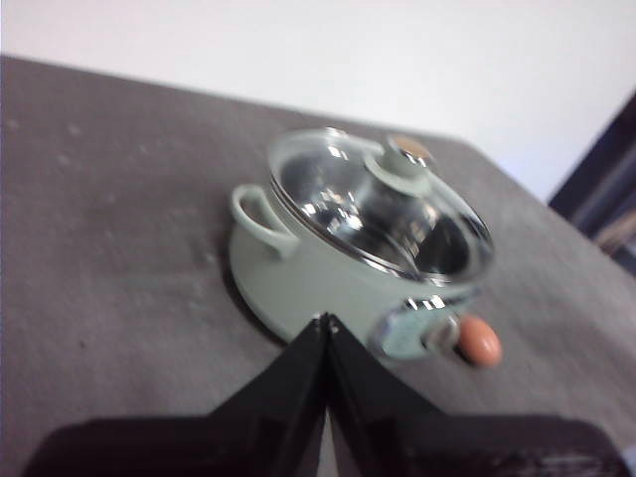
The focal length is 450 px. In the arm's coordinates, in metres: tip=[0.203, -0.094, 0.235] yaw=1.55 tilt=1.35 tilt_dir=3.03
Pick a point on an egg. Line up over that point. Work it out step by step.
Egg: at (480, 345)
Going straight down, the gripper lands: below the picture
Gap right in the picture ≈ 0.261 m
Gap up in the picture ≈ 0.250 m
Picture right, in the arm's axes = (cos(yaw), sin(yaw)) = (cos(1.55), sin(1.55)) = (0.021, 1.000)
Picture up, in the arm's axes = (-sin(yaw), cos(yaw)) = (-1.000, 0.021)
Move = gap right × picture right + gap up × picture up = 0.261 × (0.021, 1.000) + 0.250 × (-1.000, 0.021) = (-0.245, 0.266) m
New position = tip + move = (0.203, -0.094) + (-0.245, 0.266) = (-0.042, 0.172) m
Length of the move = √((-0.245)² + 0.266²) = 0.362 m
Lined up already (within 0.02 m)? 0.362 ≥ 0.02, so no
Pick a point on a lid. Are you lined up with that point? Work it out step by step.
Lid: at (352, 206)
Going straight down, the gripper lands: below the picture
Gap right in the picture ≈ 0.085 m
Gap up in the picture ≈ 0.339 m
Picture right, in the arm's axes = (cos(yaw), sin(yaw)) = (cos(1.55), sin(1.55)) = (0.021, 1.000)
Picture up, in the arm's axes = (-sin(yaw), cos(yaw)) = (-1.000, 0.021)
Move = gap right × picture right + gap up × picture up = 0.085 × (0.021, 1.000) + 0.339 × (-1.000, 0.021) = (-0.337, 0.092) m
New position = tip + move = (0.203, -0.094) + (-0.337, 0.092) = (-0.134, -0.002) m
Length of the move = √((-0.337)² + 0.092²) = 0.349 m
Lined up (within 0.02 m)? 0.349 ≥ 0.02, so no
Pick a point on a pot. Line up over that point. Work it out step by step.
Pot: at (370, 194)
Going straight down, the gripper lands: below the picture
Gap right in the picture ≈ 0.084 m
Gap up in the picture ≈ 0.296 m
Picture right, in the arm's axes = (cos(yaw), sin(yaw)) = (cos(1.55), sin(1.55)) = (0.021, 1.000)
Picture up, in the arm's axes = (-sin(yaw), cos(yaw)) = (-1.000, 0.021)
Move = gap right × picture right + gap up × picture up = 0.084 × (0.021, 1.000) + 0.296 × (-1.000, 0.021) = (-0.294, 0.090) m
New position = tip + move = (0.203, -0.094) + (-0.294, 0.090) = (-0.091, -0.004) m
Length of the move = √((-0.294)² + 0.090²) = 0.307 m
Lined up already (within 0.02 m)? 0.307 ≥ 0.02, so no
